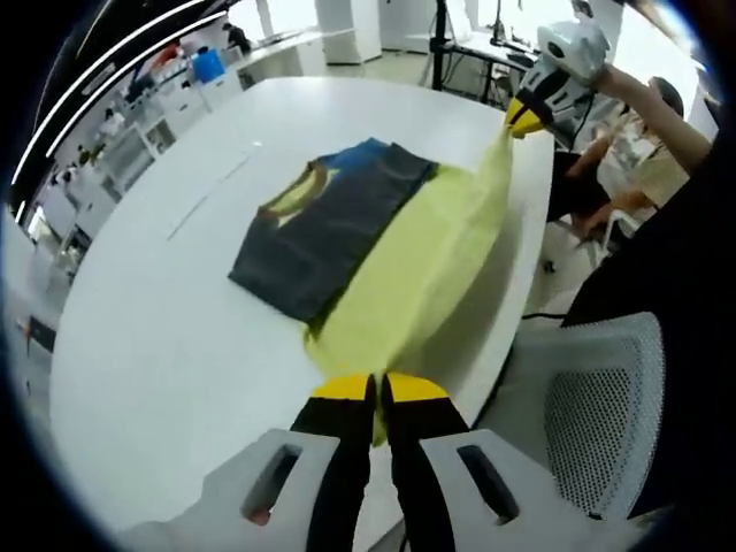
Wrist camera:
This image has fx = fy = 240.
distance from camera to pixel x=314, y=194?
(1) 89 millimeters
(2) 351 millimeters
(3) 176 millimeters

2

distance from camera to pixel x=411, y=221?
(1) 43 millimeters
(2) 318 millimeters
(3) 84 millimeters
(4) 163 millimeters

2

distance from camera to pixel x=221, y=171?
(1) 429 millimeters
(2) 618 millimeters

1

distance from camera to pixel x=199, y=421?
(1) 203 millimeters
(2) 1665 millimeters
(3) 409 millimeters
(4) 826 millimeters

1

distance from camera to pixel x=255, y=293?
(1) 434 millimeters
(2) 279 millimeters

2

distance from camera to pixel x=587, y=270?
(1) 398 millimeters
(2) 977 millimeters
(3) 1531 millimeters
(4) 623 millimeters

2

